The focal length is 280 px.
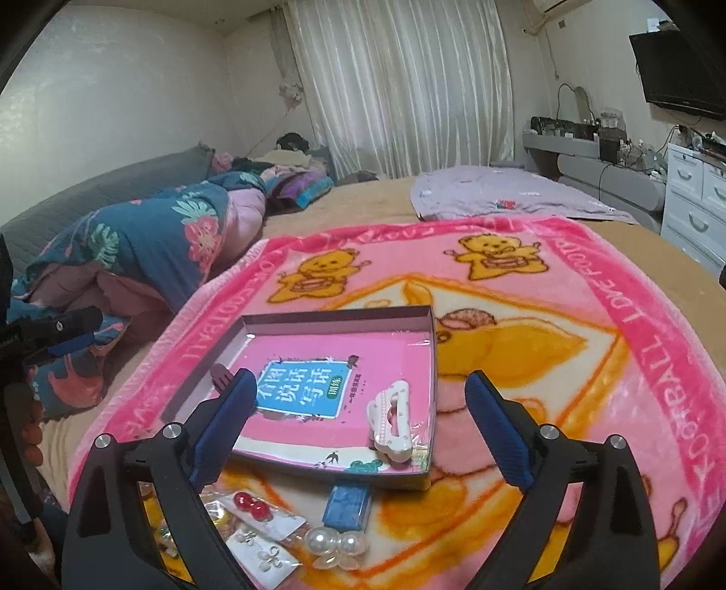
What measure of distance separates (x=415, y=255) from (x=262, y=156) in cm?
235.6

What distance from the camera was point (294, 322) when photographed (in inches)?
16.15

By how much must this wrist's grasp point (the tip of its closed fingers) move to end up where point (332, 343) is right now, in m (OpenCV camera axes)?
(-0.040, 0.027, 0.253)

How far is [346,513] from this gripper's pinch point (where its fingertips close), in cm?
12.9

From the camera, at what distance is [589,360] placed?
0.243 meters

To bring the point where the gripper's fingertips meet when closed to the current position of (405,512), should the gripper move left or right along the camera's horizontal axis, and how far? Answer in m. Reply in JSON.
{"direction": "right", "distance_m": 0.035}

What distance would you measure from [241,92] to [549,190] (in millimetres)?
2957

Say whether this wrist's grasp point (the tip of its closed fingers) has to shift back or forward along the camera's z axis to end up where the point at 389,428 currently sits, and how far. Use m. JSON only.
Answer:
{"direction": "forward", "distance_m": 0.089}

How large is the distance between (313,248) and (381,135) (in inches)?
85.85

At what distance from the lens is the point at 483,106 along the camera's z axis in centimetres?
202.1

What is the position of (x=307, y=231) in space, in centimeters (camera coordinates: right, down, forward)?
(-18.2, -22.9, 93.1)

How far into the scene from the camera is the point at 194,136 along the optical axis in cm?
173.0

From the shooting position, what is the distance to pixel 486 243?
22.10 inches

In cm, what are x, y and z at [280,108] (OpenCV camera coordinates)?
(-81.4, -192.9, 226.6)

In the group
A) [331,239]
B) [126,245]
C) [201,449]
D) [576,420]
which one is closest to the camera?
[201,449]

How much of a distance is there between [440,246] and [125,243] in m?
0.680

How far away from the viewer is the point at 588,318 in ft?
0.969

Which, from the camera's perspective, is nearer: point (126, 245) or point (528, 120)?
point (126, 245)

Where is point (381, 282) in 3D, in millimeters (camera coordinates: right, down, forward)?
(39, -27, 499)

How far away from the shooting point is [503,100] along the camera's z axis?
1934 millimetres

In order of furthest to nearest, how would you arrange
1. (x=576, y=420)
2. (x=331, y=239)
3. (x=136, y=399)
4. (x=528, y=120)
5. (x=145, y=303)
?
(x=528, y=120) → (x=331, y=239) → (x=145, y=303) → (x=136, y=399) → (x=576, y=420)

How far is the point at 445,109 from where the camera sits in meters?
2.103

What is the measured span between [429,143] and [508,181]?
152.7 centimetres

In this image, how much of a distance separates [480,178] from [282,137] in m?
2.013

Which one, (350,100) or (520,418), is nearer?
(520,418)

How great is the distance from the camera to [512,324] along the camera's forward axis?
33.6 centimetres

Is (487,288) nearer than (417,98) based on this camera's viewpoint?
Yes
